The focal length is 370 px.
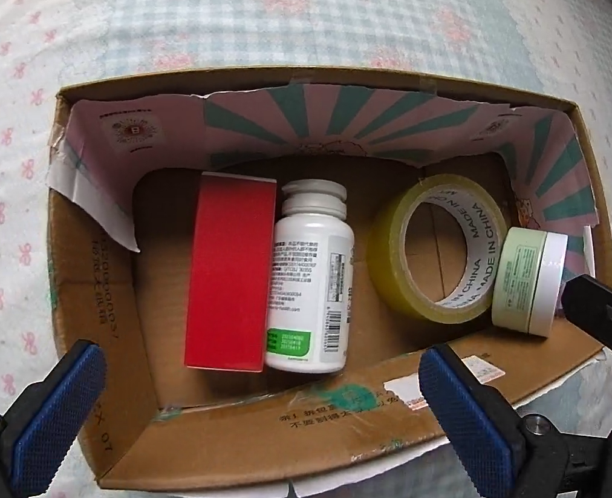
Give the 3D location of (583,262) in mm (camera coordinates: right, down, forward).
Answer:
(197, 11, 208)

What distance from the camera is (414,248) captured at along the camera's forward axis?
259 mm

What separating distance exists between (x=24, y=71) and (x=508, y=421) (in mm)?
348

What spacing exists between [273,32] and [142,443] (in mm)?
286

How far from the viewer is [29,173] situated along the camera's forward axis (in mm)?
202

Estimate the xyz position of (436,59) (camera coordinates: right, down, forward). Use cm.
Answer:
(11.9, -16.4, 28.4)

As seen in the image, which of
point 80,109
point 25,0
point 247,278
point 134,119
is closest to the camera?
point 80,109

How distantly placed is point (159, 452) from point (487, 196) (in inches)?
9.57

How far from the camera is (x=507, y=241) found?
0.702 feet

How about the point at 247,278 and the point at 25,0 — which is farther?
the point at 25,0

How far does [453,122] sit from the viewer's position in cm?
19.9

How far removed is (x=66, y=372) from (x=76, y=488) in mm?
191

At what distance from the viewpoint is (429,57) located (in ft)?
0.93

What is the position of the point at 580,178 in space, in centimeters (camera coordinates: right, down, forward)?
(19.3, -4.6, 20.3)

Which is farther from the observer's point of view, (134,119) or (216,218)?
(216,218)

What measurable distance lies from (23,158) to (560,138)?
382 mm

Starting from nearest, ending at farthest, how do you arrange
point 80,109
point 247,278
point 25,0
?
point 80,109 → point 247,278 → point 25,0

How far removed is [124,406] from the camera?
0.15m

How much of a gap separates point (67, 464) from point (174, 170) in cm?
21.6

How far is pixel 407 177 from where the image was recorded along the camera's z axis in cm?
25.7

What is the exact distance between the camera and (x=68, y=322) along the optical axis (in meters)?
0.12

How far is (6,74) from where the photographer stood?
201 mm

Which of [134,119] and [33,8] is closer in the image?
[134,119]
